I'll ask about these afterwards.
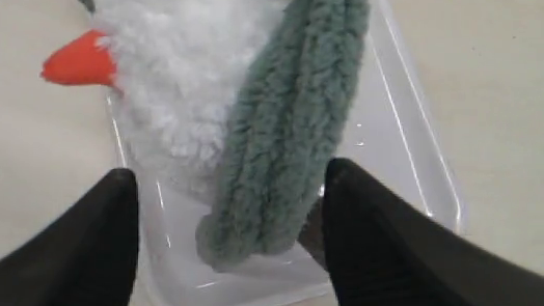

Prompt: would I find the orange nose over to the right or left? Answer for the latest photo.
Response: left

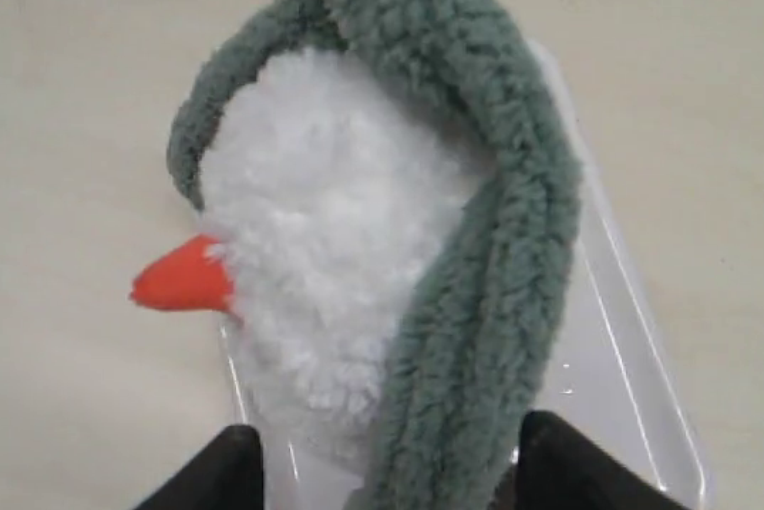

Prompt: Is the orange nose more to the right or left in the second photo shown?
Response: left

